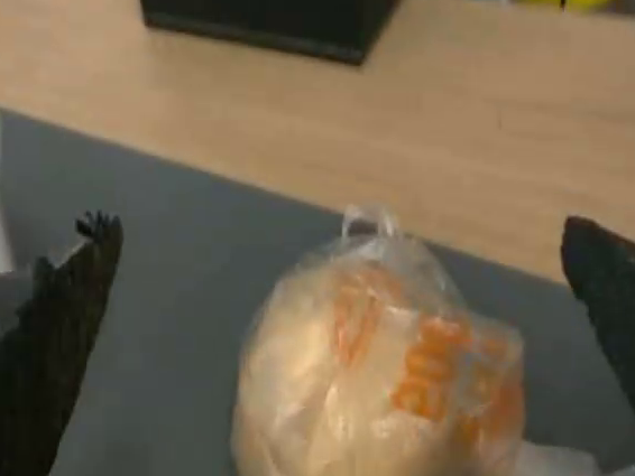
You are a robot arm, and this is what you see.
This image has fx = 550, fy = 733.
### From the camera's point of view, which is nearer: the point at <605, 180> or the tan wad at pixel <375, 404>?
tan wad at pixel <375, 404>

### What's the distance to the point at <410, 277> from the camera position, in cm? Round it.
18

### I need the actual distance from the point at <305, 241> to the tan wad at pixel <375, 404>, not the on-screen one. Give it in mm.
116

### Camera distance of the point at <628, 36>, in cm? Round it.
36

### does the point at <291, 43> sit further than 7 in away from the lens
yep

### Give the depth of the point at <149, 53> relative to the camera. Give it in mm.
402

